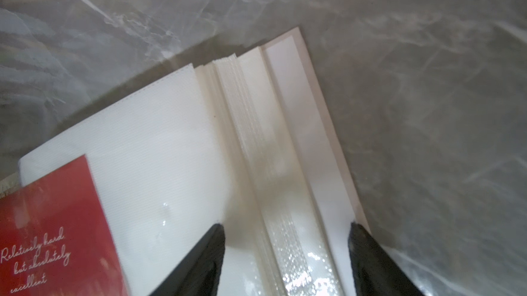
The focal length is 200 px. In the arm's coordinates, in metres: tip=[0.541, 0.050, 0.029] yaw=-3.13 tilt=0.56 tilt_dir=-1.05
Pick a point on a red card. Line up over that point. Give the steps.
Red card: at (58, 256)
Going straight down, the gripper lands at: (291, 226)
Gap right in the image ≈ -0.147 m
Gap up in the image ≈ -0.030 m
Image right, in the arm's axes = (cos(yaw), sin(yaw)) = (cos(-3.13), sin(-3.13)) = (-1.000, -0.012)
Image up, in the arm's axes = (-sin(yaw), cos(yaw)) = (0.012, -1.000)
Move = gap right × image right + gap up × image up = -0.147 × (-1.000, -0.012) + (-0.030) × (0.012, -1.000) = (0.147, 0.032) m
Goal = tip + move = (0.541, 0.050) + (0.147, 0.032) = (0.688, 0.082) m
Length of the move = √(0.147² + 0.032²) = 0.150 m
Lined up before moving (within 0.02 m)? 0.150 ≥ 0.02, so no
